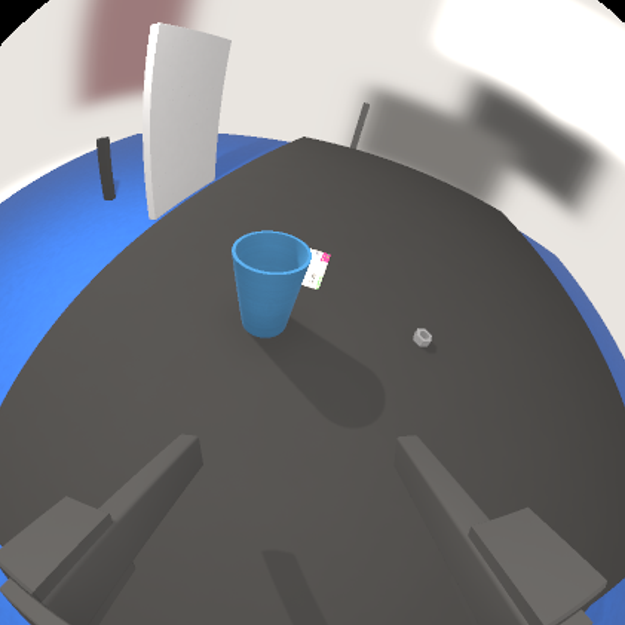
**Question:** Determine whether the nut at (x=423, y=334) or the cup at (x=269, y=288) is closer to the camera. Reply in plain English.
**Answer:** It's the cup.

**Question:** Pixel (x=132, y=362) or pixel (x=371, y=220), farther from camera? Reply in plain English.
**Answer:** Pixel (x=371, y=220) is more distant.

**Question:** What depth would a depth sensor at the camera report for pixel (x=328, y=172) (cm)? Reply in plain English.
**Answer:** 71.7 cm.

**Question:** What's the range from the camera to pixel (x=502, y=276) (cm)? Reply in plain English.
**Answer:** Looks like 51.5 cm.

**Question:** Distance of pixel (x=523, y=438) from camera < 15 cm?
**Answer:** no

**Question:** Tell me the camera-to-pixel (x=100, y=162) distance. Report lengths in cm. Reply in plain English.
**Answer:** Somewhere near 152.0 cm.

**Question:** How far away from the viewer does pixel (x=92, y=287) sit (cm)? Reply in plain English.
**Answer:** Depth: 26.4 cm.

